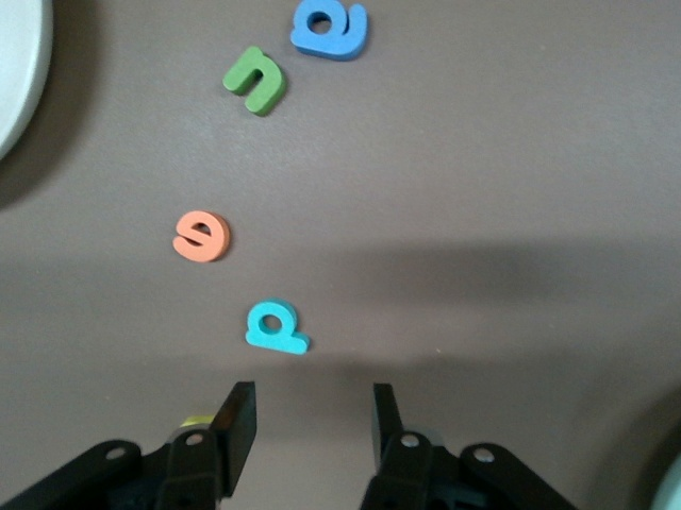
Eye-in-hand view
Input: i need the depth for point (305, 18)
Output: Somewhere near 18.6 cm.
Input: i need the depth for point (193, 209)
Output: 21.0 cm from the camera.
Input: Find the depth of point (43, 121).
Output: Its depth is about 20.9 cm.
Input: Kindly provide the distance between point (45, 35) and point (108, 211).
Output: I get 8.2 cm.
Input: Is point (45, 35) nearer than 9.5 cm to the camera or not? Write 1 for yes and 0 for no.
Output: 0
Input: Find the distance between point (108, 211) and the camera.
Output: It's about 21.3 cm away.
